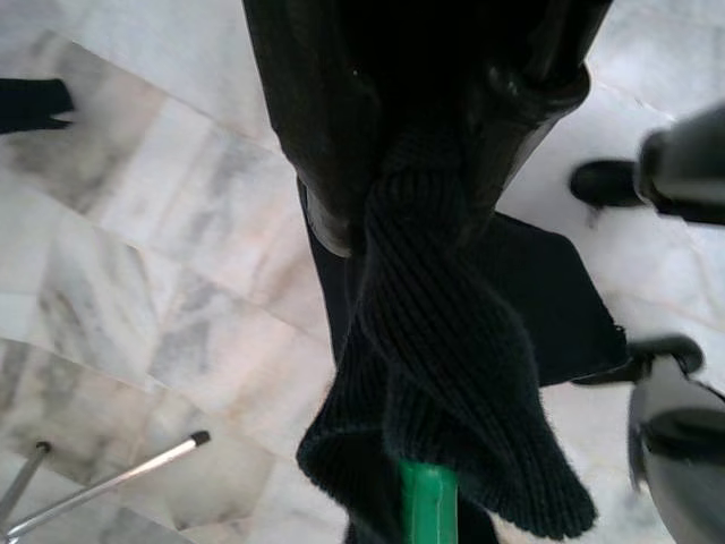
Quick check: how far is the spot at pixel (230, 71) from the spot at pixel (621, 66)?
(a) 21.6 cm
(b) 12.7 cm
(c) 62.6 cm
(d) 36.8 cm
c
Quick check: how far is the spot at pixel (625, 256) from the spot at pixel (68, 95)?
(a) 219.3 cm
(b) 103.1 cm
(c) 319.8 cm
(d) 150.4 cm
b
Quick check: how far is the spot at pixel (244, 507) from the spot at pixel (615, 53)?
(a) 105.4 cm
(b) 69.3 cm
a
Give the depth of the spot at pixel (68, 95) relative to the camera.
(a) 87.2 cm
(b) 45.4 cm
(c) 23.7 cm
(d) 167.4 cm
a
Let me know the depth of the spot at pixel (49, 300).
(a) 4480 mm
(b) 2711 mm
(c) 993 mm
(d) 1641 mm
c
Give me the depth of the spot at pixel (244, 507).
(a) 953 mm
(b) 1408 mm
a
